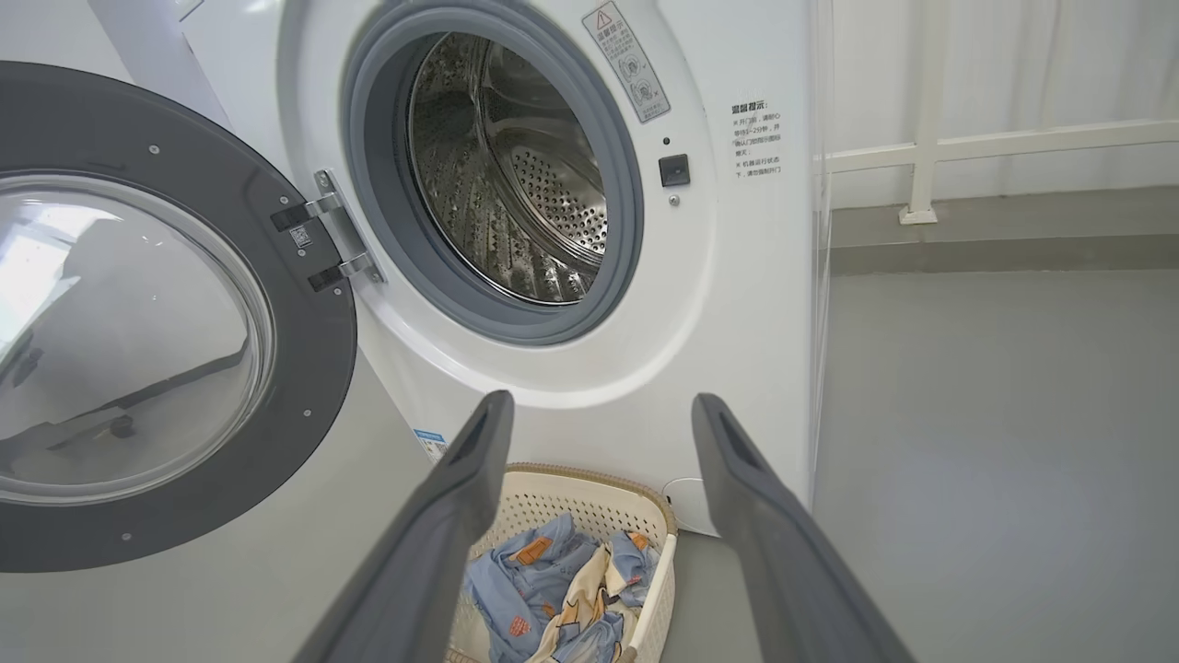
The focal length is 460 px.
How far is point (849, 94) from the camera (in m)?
0.898
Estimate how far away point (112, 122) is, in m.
0.342
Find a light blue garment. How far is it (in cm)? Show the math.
Location: (509, 586)
Edges: (485, 618), (590, 557)
Apparent size = √((590 - 485)² + (618 - 557)²) = 121 px
Real size ≈ 12.2 cm
Distance from the camera = focal length · real size / apparent size = 460 · 12.2 / 121 = 46.4 cm
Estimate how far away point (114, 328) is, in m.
0.379
